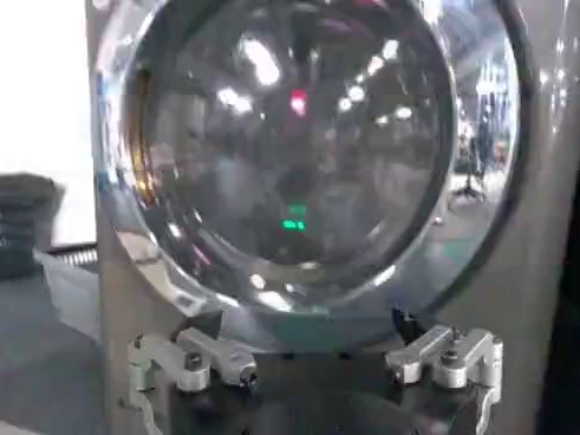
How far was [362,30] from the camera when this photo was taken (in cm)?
53.5

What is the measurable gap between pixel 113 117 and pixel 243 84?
0.207m

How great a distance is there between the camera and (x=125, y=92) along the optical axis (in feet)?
1.952

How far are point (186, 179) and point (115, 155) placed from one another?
0.112 meters

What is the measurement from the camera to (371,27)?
531 mm

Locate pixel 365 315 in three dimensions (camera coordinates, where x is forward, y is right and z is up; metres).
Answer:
(0.554, 0.108, -0.138)

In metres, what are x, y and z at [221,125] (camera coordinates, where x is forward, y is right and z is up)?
(0.615, -0.107, 0.143)

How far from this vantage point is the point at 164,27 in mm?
572

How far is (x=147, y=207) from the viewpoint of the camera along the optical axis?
0.615m

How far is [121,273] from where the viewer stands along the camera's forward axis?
2.191 feet

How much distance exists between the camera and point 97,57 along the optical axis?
622 millimetres

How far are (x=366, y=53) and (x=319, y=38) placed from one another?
0.069m

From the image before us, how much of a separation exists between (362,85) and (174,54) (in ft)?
0.941

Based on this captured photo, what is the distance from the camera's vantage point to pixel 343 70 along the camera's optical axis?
0.559 meters

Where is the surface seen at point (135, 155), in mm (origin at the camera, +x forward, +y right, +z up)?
(618, -244, 97)

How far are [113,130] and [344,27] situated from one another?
0.375 m

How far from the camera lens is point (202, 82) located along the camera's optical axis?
0.605 meters

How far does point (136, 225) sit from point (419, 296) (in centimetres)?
43.7
